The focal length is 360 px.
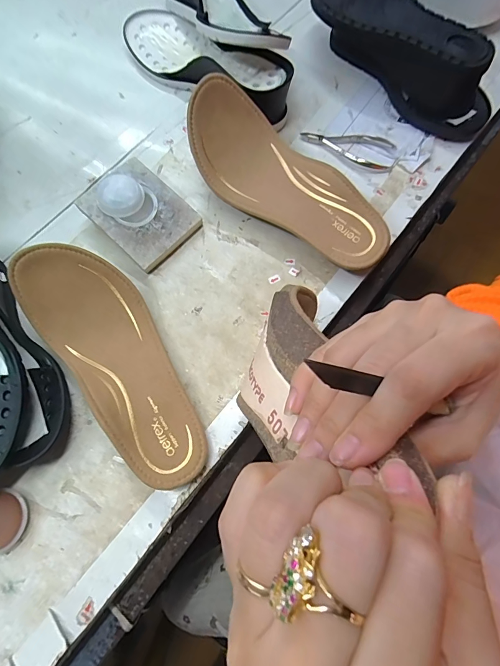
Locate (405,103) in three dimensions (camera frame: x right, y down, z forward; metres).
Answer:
(0.173, -0.256, 0.396)

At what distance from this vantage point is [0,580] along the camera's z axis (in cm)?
26.8

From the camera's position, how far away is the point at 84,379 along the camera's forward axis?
0.292 m

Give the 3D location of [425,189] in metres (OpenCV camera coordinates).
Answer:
(0.183, -0.151, 0.375)

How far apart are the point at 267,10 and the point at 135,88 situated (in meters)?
0.224

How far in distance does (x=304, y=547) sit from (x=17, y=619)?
291mm

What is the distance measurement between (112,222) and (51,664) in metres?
0.347

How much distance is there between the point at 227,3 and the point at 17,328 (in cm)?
42.9

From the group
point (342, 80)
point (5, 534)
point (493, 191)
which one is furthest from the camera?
point (493, 191)

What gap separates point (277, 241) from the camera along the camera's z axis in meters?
0.359

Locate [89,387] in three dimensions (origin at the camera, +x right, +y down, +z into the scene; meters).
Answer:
(-0.130, 0.044, 0.286)

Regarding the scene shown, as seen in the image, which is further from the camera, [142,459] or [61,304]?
[61,304]

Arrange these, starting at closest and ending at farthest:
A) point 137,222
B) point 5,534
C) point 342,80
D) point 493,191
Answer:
point 5,534
point 137,222
point 342,80
point 493,191

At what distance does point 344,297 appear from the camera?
0.339 meters

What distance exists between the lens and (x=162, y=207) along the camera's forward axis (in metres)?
0.350

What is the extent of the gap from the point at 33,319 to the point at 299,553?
0.301 metres

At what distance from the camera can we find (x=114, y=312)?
0.321 metres

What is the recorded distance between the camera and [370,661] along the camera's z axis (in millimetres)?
81

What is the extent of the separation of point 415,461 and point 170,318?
0.821 feet

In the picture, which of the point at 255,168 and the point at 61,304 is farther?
the point at 255,168

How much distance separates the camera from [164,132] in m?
0.406

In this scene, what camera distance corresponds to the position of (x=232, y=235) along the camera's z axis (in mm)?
363

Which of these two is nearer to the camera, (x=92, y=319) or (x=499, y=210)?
(x=92, y=319)
